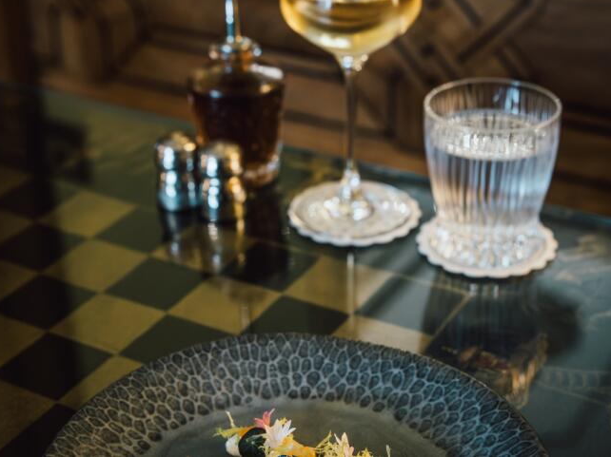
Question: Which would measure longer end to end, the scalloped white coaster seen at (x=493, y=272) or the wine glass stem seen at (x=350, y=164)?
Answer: wine glass stem

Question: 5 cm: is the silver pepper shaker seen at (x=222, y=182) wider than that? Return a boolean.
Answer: False

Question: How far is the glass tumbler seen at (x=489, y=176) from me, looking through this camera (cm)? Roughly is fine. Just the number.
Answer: 106

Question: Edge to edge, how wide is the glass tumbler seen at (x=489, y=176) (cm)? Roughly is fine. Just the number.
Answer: 8

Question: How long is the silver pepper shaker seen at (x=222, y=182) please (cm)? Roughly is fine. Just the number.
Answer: 5

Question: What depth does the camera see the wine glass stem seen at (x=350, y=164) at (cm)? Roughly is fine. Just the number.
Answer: 116

